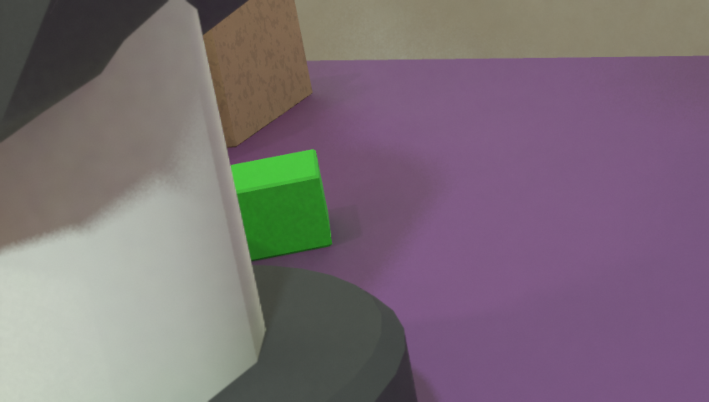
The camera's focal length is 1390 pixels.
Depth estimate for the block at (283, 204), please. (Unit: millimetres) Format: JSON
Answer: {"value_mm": 450}
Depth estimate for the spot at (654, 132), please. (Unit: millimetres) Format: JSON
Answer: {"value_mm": 518}
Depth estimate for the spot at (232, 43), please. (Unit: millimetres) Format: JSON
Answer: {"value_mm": 635}
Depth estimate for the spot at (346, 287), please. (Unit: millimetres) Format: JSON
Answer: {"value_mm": 302}
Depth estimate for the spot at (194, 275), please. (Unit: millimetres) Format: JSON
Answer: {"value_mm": 252}
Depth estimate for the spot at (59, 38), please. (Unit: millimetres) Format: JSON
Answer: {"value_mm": 207}
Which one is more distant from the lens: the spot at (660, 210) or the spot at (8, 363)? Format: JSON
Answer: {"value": "spot at (660, 210)"}
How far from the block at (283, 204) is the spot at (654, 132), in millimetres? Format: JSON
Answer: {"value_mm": 154}
